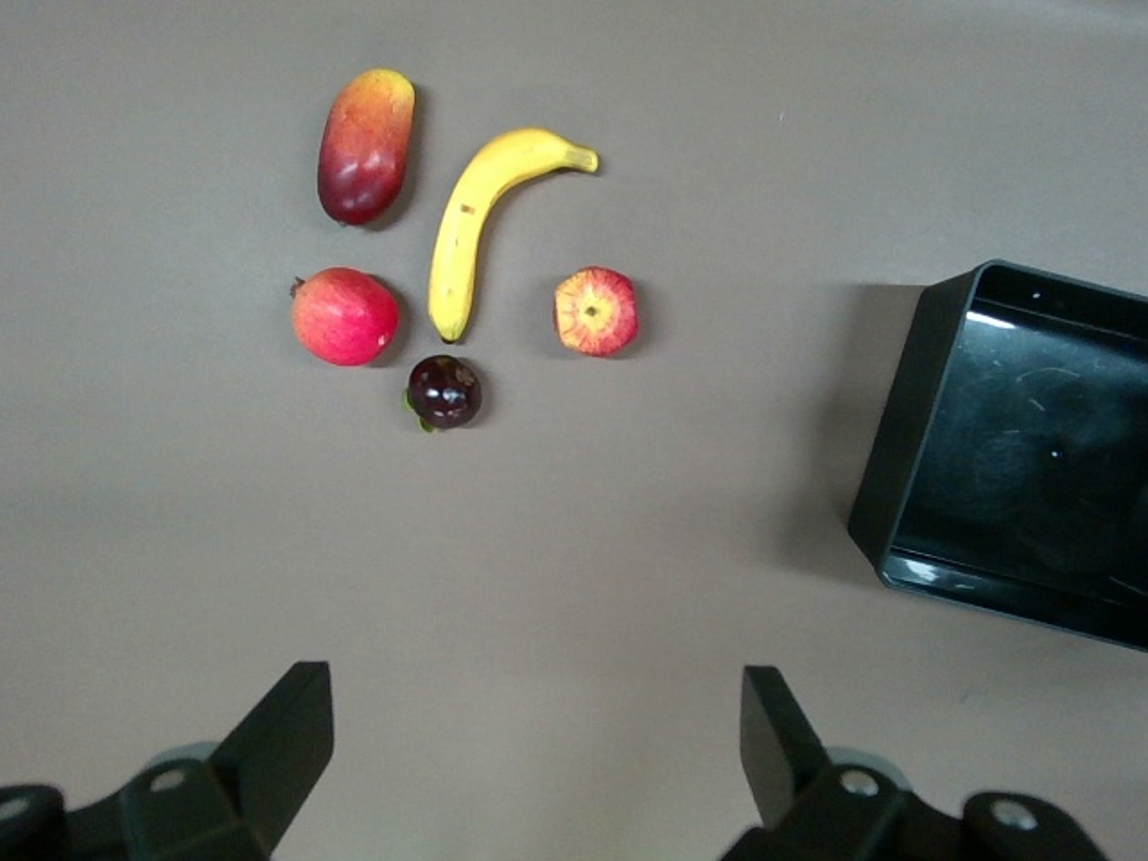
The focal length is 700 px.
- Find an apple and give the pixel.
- (594, 311)
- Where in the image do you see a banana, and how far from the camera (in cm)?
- (476, 225), 55 cm
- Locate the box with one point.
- (917, 431)
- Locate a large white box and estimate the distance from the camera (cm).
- This photo doesn't show any large white box.
